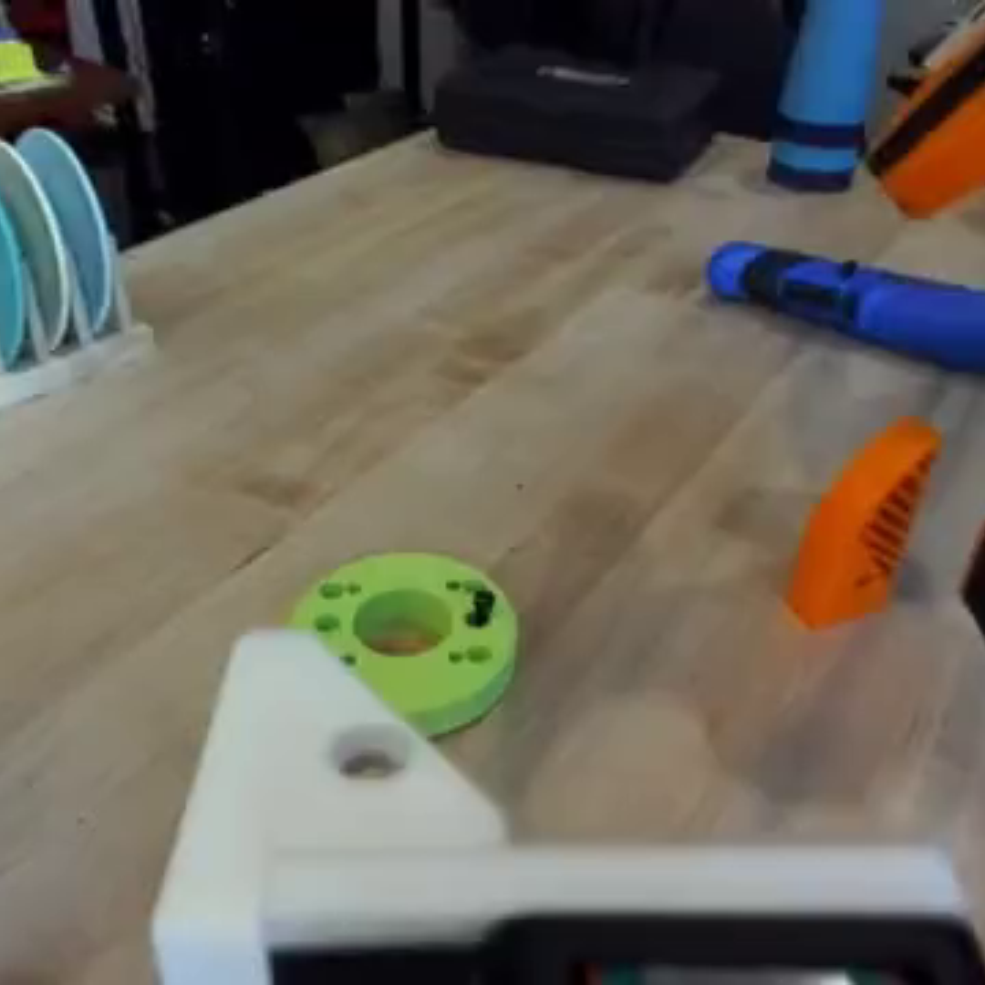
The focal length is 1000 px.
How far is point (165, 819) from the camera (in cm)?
33.8
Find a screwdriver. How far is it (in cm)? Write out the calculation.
Location: (956, 326)
Edge pixels: (884, 346), (900, 273)
Span in the image = √((900 − 884)² + (346 − 273)²) = 75 px
True span ≈ 4.5 cm
Distance = focal length × true span / span in the image = 1000 × 4.5 / 75 = 60.0 cm
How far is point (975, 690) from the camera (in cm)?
39.6
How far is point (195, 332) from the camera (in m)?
0.622
